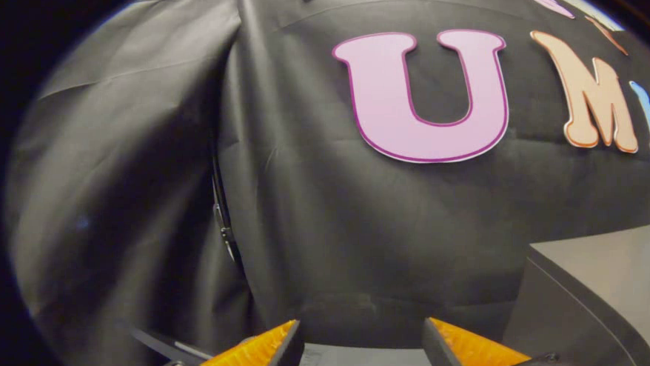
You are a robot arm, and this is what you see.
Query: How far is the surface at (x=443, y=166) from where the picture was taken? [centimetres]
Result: 25.0 centimetres
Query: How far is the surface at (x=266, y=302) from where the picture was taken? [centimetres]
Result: 33.4 centimetres
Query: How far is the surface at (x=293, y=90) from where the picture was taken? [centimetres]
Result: 29.8 centimetres
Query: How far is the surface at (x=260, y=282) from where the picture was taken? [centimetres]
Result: 33.0 centimetres
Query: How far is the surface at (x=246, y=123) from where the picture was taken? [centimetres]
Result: 31.9 centimetres
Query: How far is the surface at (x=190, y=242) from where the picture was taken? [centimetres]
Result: 34.4 centimetres
